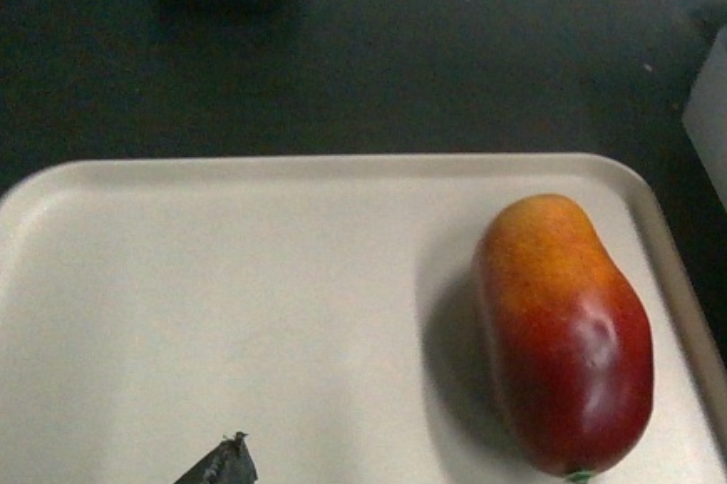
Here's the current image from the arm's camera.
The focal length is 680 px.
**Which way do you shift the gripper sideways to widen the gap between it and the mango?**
left

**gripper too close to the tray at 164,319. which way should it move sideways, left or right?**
right

